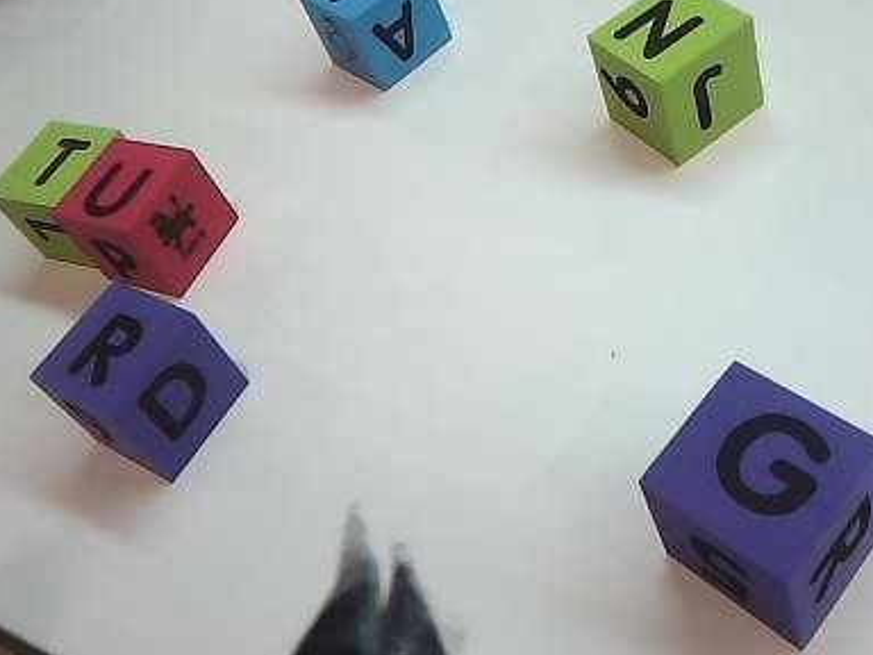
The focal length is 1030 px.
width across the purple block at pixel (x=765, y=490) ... 66 mm
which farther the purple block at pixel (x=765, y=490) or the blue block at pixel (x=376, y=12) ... the blue block
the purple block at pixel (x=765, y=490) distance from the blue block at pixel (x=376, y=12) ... 316 mm
